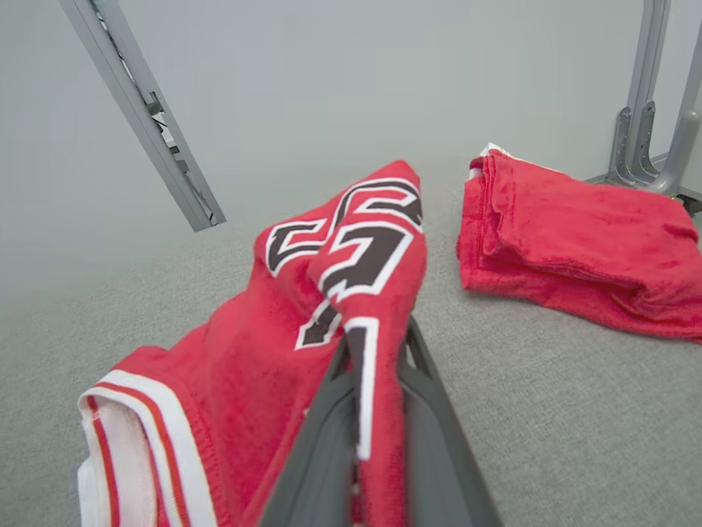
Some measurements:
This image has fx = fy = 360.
Prompt: The surface at 48,252 closer than 14 inches to the lens? Write 1 for yes and 0 for no.
Response: 0

Prompt: Give me the range from the camera to the surface at 270,142. I need it in inches. Number only.
Response: 27.9

Prompt: How much distance separates the camera from the surface at 667,262? I need it in inches. Number only.
Response: 7.4

Prompt: depth of the surface at 273,75
I need it in inches. Number only.
Response: 25.8

Prompt: More than 4.8 inches between the camera and the surface at 499,217? Write 1 for yes and 0 for no.
Response: 1

Prompt: For this image, determine the depth of the surface at 8,468. I need it in inches. Number only.
Response: 8.4

Prompt: Depth reading at the surface at 553,397? I need it in inches. Number only.
Response: 7.0

